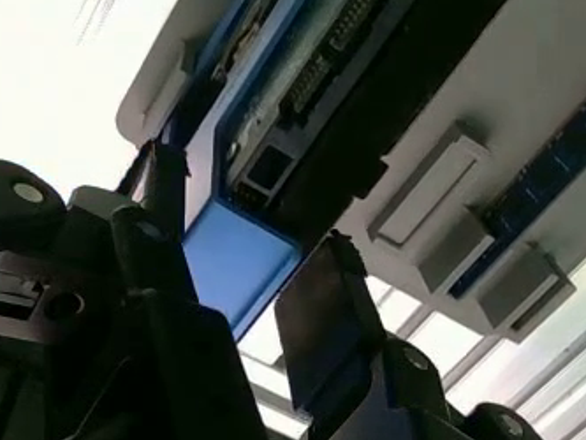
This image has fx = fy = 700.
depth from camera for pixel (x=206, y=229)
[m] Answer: 0.134 m
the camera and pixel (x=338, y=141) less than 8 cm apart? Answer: no
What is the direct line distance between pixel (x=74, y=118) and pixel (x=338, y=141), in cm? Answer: 18.2 cm
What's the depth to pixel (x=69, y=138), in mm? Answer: 287 mm
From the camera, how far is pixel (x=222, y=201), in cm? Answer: 13.3 cm
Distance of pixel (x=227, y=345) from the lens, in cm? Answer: 8.8 cm
